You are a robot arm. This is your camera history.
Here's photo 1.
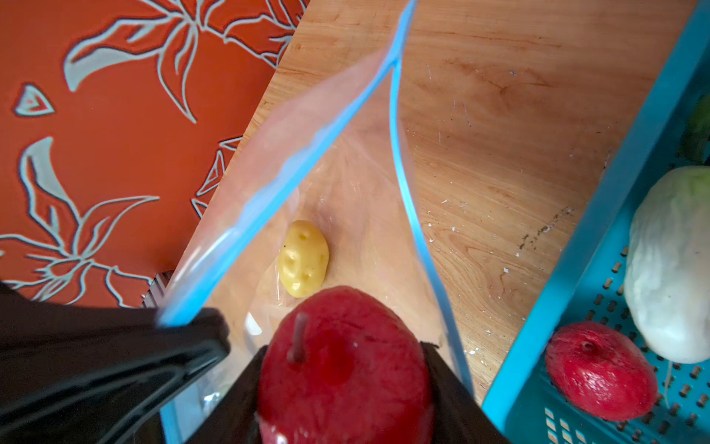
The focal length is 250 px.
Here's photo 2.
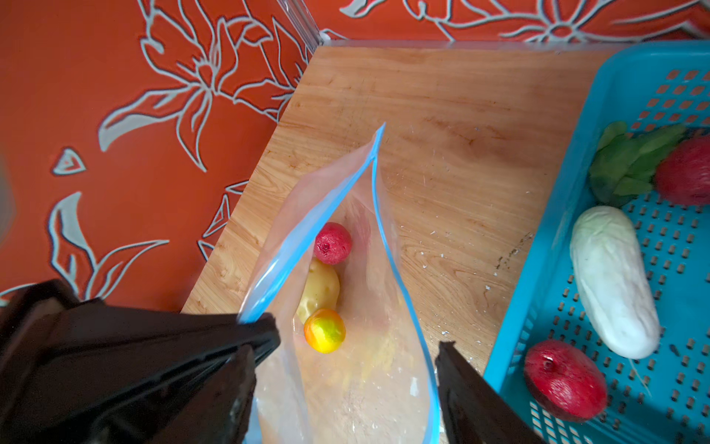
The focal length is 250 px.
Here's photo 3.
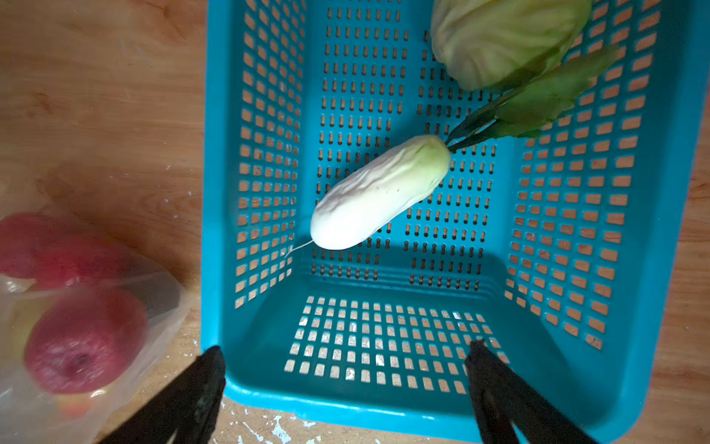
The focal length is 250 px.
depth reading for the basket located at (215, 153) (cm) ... 14.5
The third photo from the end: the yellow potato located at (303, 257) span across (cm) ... 6.9
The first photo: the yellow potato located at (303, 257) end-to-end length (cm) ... 9.7
